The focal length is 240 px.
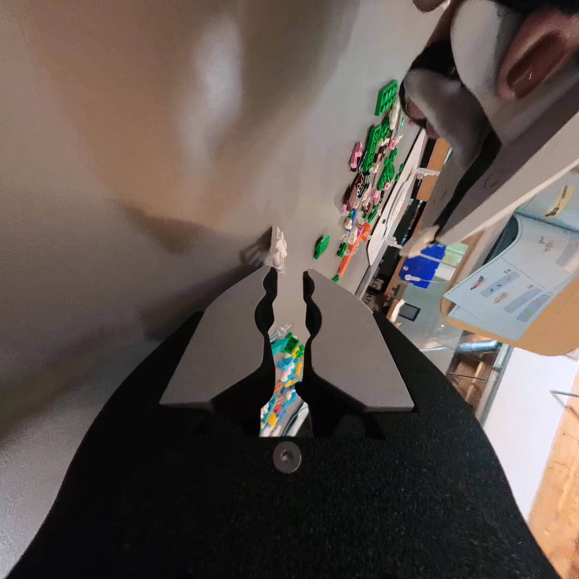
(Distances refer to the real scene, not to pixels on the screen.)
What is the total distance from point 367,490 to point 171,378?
0.055 metres

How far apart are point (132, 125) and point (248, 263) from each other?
7.4cm

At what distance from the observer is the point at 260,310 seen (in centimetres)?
9.5

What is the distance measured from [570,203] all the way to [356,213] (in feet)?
1.124

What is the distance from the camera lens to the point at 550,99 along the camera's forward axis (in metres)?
0.077

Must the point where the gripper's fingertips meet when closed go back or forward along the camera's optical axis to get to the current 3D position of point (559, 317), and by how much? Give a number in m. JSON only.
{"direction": "forward", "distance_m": 0.263}

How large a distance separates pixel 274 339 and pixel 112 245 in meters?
0.149

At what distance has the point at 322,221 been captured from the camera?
18.9 centimetres

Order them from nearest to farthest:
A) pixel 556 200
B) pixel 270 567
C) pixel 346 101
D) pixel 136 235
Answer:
pixel 270 567
pixel 136 235
pixel 346 101
pixel 556 200

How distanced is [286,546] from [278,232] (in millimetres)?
117

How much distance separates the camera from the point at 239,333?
0.276 ft

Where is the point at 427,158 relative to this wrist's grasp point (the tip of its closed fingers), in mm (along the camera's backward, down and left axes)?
(-434, -301, -328)

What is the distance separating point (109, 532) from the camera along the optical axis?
40 mm

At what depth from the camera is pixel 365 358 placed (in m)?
0.076

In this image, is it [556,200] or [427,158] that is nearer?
[556,200]

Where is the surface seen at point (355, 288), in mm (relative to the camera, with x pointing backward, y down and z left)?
(-497, -2, -134)

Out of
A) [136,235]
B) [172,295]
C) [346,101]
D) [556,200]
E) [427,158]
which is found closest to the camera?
[136,235]

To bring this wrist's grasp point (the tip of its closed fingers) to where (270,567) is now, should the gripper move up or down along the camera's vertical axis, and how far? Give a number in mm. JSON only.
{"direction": "down", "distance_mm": 52}

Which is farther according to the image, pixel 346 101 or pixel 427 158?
pixel 427 158

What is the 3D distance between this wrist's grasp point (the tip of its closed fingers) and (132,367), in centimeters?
8.8

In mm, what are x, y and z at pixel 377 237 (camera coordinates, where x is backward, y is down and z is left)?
(-448, -95, -162)

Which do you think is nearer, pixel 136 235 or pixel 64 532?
pixel 64 532

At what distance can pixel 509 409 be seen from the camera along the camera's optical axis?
3055 millimetres

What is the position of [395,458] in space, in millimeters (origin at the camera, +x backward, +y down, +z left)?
(-49, 34, -22)

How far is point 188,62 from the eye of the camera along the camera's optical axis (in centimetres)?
6.3

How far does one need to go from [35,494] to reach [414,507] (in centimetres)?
10.9

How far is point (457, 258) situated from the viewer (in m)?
4.055
